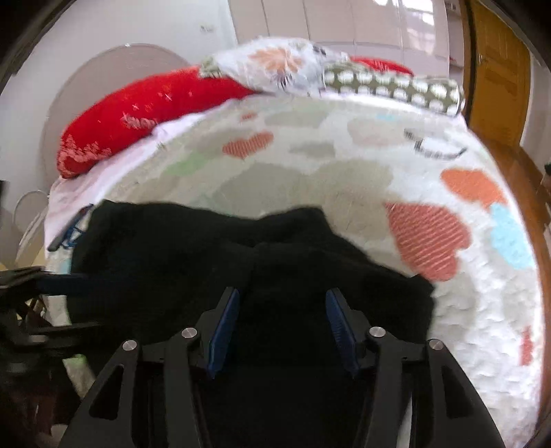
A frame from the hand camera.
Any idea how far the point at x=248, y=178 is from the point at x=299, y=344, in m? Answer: 0.205
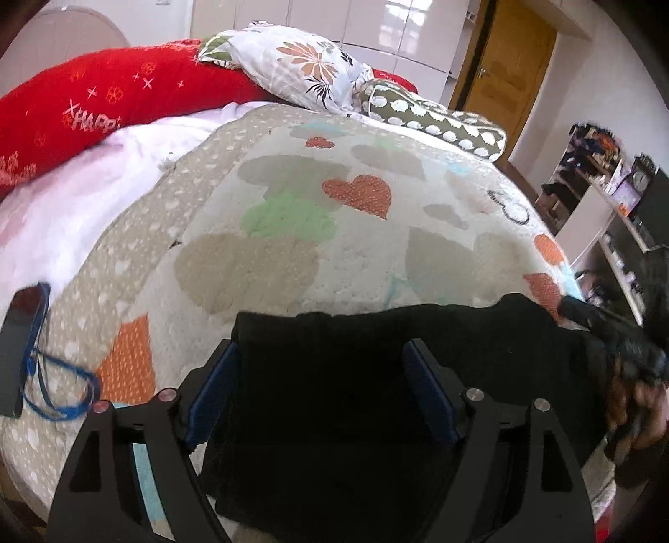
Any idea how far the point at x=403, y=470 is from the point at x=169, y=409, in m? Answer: 0.136
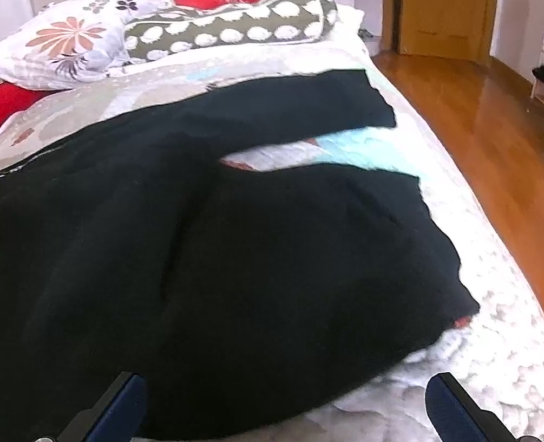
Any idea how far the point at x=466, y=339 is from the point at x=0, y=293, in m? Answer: 0.281
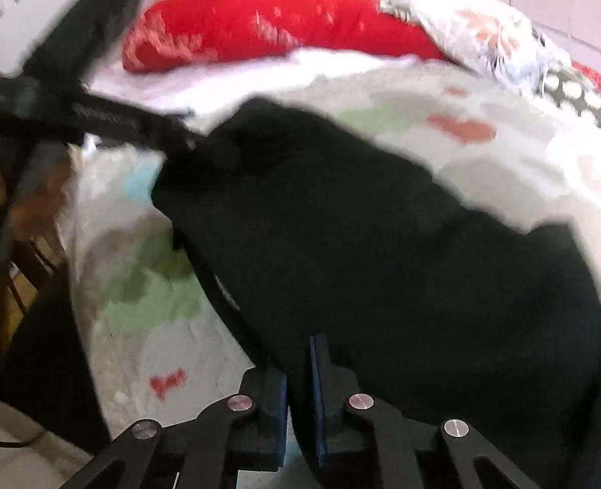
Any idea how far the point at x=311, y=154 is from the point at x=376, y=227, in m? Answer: 0.079
